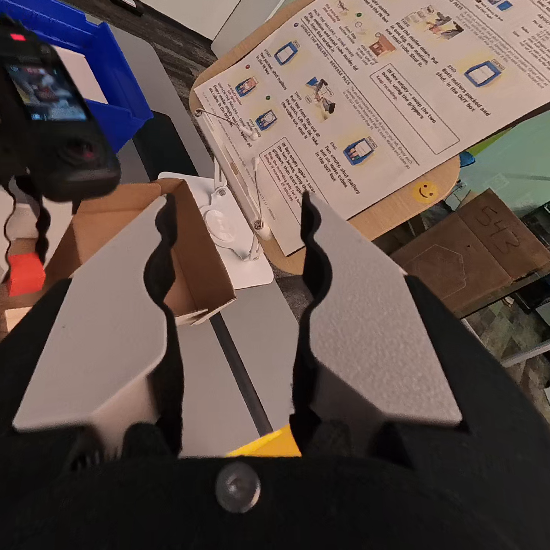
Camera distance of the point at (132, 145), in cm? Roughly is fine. ~57 cm.
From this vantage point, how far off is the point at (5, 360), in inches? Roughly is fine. ~3 in.
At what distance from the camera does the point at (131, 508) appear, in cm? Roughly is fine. ~5 cm.
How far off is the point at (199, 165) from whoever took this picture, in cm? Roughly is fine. ~68 cm.
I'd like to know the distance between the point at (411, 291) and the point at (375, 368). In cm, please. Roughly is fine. ~3 cm.
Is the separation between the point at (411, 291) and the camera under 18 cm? Yes.
